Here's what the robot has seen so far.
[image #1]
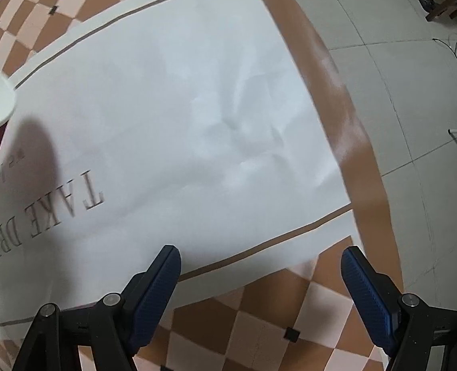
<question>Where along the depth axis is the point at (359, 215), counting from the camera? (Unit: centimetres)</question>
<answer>14.7</answer>
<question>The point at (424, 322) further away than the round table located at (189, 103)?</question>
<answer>No.</answer>
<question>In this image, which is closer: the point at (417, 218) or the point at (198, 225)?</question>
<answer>point at (198, 225)</answer>
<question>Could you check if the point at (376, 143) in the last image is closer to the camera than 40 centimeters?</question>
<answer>No.</answer>
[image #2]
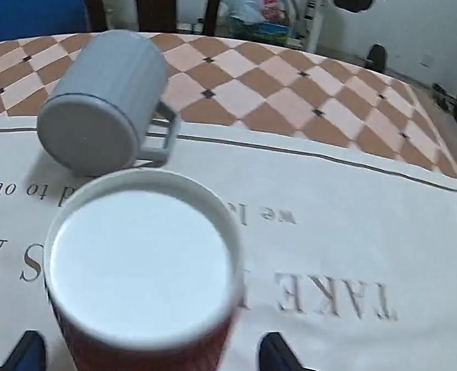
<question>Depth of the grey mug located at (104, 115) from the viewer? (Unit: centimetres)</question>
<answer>17.7</answer>
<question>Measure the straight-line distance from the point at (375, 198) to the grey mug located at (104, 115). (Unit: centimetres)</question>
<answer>19.5</answer>
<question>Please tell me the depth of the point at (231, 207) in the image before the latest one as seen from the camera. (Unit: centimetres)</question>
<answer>14.5</answer>
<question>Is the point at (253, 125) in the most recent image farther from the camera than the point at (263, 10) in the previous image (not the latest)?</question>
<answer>Yes.</answer>
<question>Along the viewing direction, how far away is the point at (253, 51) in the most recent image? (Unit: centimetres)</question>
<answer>37.5</answer>
